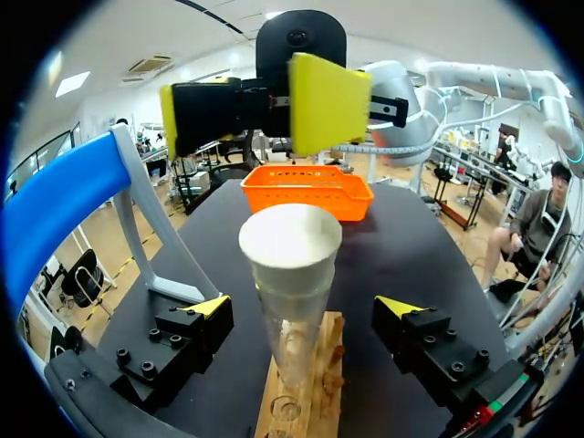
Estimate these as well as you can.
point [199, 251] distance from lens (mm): 362
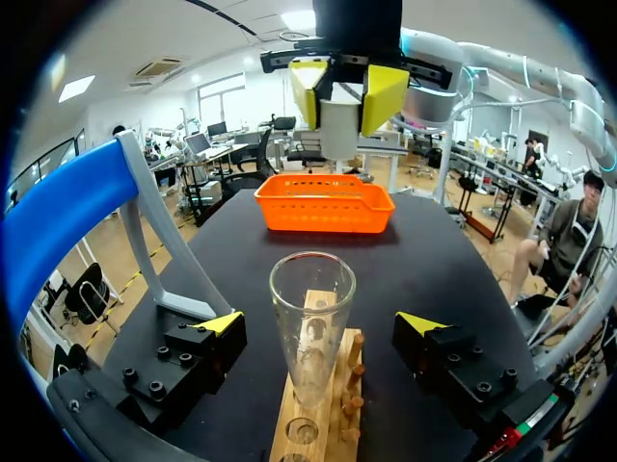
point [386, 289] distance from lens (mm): 312
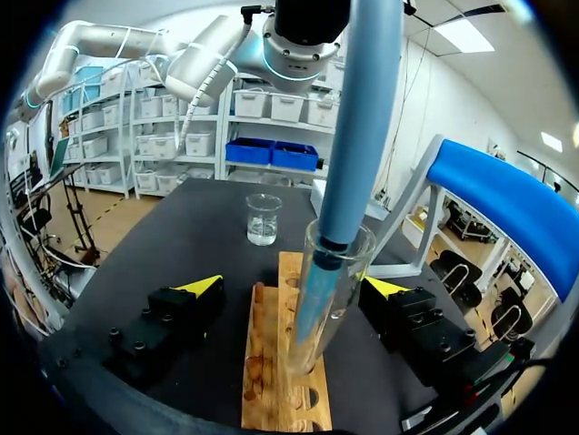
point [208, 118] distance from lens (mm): 1489
